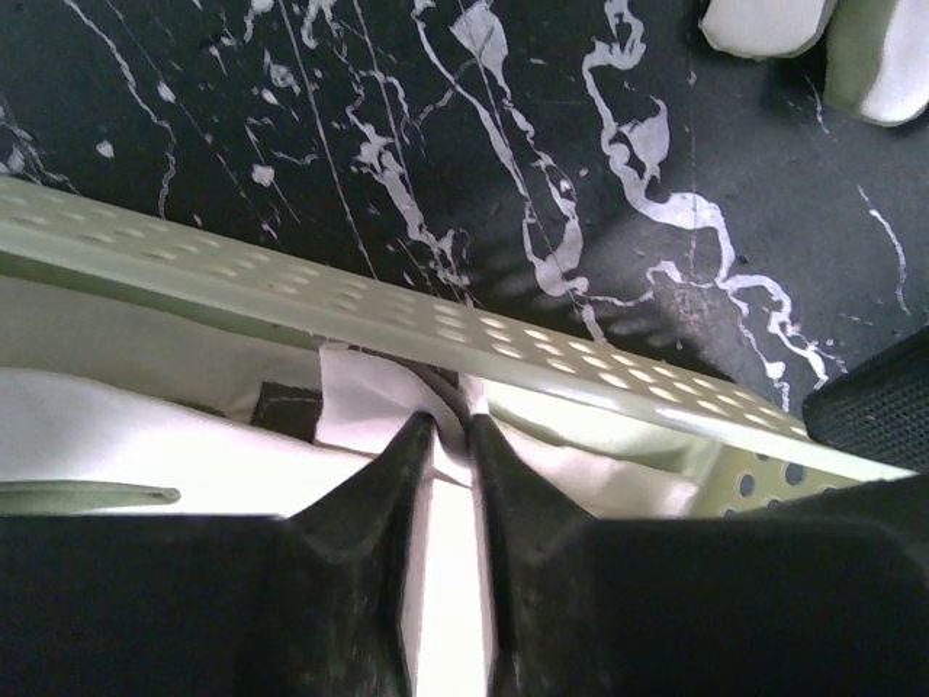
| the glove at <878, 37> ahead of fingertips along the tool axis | 8.6 cm |
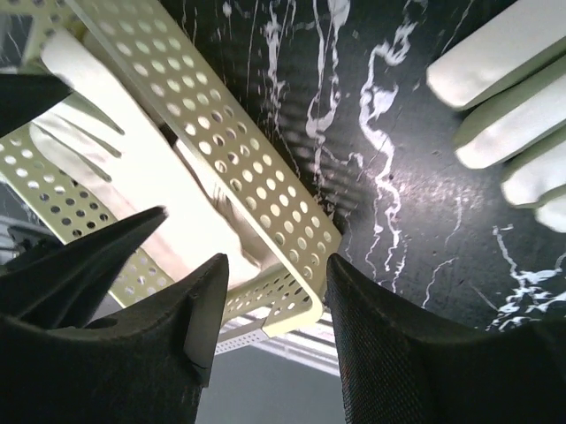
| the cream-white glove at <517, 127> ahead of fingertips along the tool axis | 7.2 cm |
